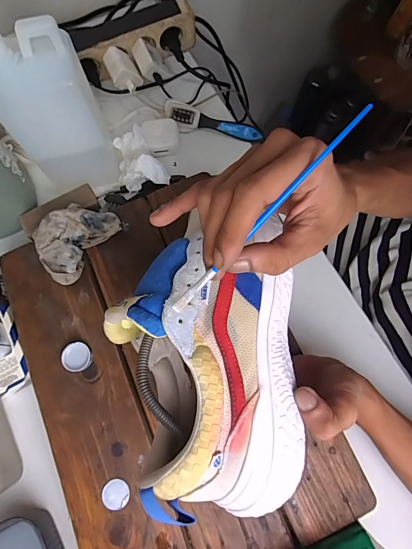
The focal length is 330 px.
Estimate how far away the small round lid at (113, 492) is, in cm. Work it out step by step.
Edges: (115, 478), (115, 511)
Actual size across the line of sight ≈ 3.3 cm
Apparent size = 511 − 478 = 33 px
Depth = focal length × actual size / apparent size = 330 × 3.3 / 33 = 33.0 cm
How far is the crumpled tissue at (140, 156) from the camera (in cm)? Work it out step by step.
Edges: (133, 126), (169, 184)
Actual size across the line of sight ≈ 8.9 cm
Apparent size = √((169 − 133)² + (184 − 126)²) = 68 px
Depth = focal length × actual size / apparent size = 330 × 8.9 / 68 = 43.2 cm
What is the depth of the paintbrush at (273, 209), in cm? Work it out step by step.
Edges: (372, 107), (175, 311)
Actual size across the line of sight ≈ 17.1 cm
Apparent size = √((372 − 175)² + (311 − 107)²) = 284 px
Depth = focal length × actual size / apparent size = 330 × 17.1 / 284 = 19.9 cm
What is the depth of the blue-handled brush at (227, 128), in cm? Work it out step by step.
Edges: (164, 109), (261, 140)
Actual size across the line of sight ≈ 14.7 cm
Apparent size = √((261 − 164)² + (140 − 109)²) = 102 px
Depth = focal length × actual size / apparent size = 330 × 14.7 / 102 = 47.6 cm
